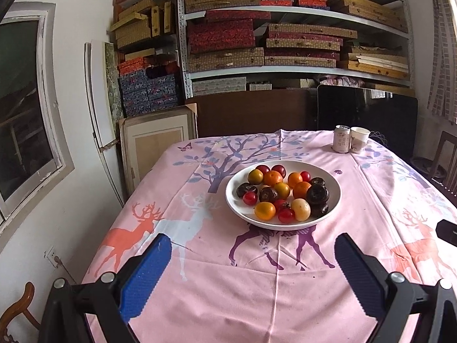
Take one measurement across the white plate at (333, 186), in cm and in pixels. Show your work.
Physical span ≈ 25.3 cm
Edge pixels: (225, 195), (340, 195)
Span in the image = 340 − 225 = 115 px
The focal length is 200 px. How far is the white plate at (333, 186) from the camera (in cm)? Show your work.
Depth = focal length × physical span ÷ span in the image = 200 × 25.3 ÷ 115 = 44.0 cm
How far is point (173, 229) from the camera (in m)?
0.379
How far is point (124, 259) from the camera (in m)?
0.295
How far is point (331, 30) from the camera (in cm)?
113.2
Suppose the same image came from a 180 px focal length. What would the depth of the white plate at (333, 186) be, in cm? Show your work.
Depth = focal length × physical span ÷ span in the image = 180 × 25.3 ÷ 115 = 39.6 cm
